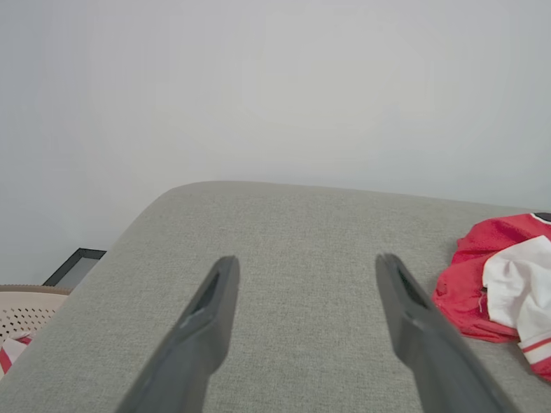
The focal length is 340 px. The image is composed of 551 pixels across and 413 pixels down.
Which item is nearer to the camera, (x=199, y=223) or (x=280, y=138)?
(x=199, y=223)

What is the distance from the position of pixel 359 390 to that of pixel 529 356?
0.456ft

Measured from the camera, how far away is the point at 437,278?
33.7cm

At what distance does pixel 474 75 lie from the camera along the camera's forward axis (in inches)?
21.02

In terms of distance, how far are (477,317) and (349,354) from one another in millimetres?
117

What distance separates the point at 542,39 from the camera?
0.491 metres

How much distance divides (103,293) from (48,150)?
51.5 cm

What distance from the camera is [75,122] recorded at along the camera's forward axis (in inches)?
27.19

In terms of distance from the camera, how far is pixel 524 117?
1.818ft

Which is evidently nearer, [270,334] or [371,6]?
[270,334]

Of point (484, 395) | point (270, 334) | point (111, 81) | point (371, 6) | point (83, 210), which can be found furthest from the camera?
point (83, 210)

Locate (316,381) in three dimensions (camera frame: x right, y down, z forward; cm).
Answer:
(3.1, 13.4, 25.6)

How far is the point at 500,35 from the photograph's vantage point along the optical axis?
49.8 cm

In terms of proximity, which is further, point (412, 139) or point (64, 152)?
point (64, 152)

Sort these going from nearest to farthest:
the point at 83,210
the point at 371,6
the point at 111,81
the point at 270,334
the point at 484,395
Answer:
the point at 484,395
the point at 270,334
the point at 371,6
the point at 111,81
the point at 83,210

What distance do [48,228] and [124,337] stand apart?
0.680 meters

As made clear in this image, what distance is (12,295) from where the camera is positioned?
68.1 cm

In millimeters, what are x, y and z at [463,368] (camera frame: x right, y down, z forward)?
(35, 31, 61)

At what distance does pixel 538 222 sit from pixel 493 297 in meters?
0.106

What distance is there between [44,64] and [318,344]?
2.222 feet

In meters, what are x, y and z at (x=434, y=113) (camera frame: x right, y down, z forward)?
(0.275, -0.161, 0.575)

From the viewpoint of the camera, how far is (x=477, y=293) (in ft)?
0.956

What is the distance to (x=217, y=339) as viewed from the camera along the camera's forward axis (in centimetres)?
8.1
